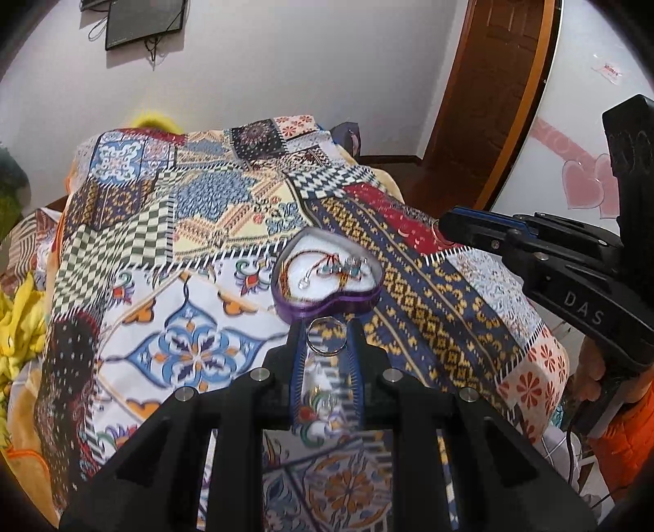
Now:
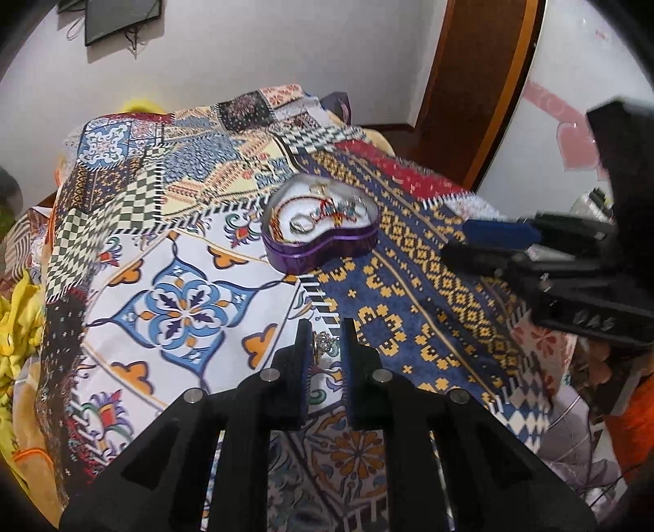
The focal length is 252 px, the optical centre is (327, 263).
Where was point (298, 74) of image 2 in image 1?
[312, 100]
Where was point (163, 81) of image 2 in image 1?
[179, 96]
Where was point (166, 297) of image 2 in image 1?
[178, 340]
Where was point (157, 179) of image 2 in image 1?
[170, 212]
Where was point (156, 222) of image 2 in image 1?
[168, 260]
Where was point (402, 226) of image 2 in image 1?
[403, 283]
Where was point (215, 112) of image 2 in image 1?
[228, 137]
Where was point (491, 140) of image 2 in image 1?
[497, 178]
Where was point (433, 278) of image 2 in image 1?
[428, 337]
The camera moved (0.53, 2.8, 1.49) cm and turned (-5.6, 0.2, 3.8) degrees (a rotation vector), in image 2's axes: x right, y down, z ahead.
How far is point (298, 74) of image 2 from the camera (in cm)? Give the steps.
Same point in image 1: (312, 100)
Lens distortion: too large to triangulate
Depth ≈ 118.4 cm
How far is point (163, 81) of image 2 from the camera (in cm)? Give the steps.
Same point in image 1: (179, 96)
Lens distortion: too large to triangulate
Depth ≈ 79.7 cm
